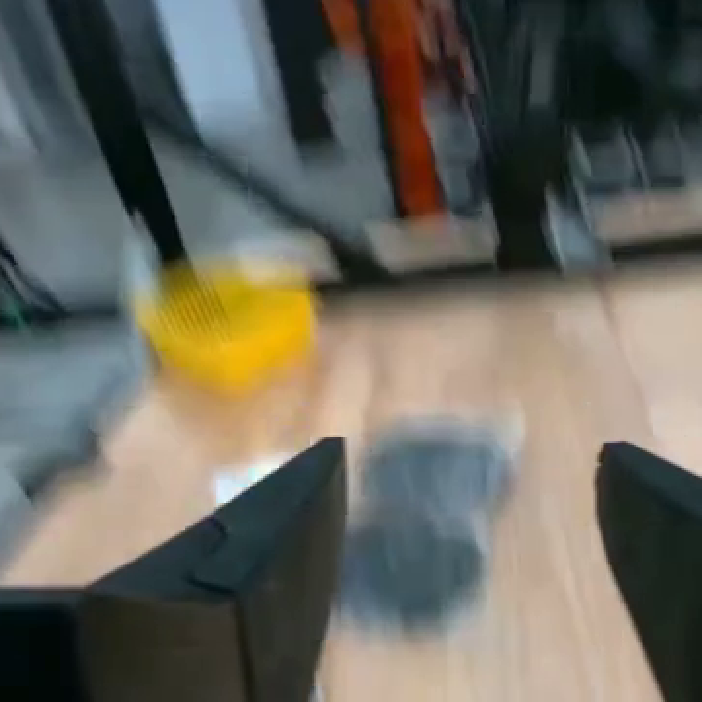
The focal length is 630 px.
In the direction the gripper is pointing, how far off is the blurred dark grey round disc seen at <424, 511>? 219 mm
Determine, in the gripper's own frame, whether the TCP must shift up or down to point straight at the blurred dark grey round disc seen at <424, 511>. down
